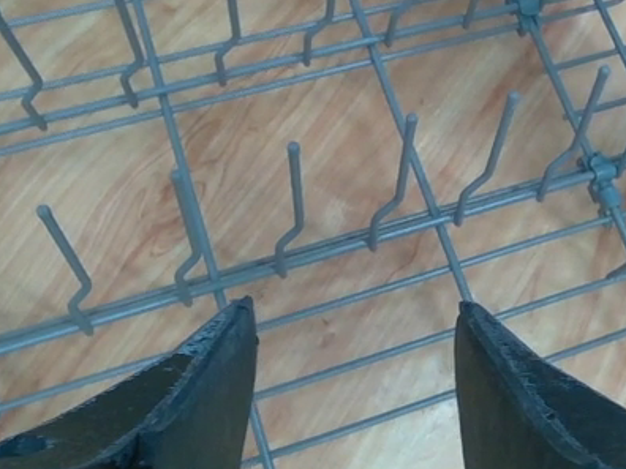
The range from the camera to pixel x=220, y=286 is 0.334 m.
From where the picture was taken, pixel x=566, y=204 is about 0.357 m away.
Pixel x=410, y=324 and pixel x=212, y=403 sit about 0.241 m from each other.
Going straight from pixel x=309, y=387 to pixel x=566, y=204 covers 0.167 m.
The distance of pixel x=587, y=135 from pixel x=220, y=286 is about 0.215 m.
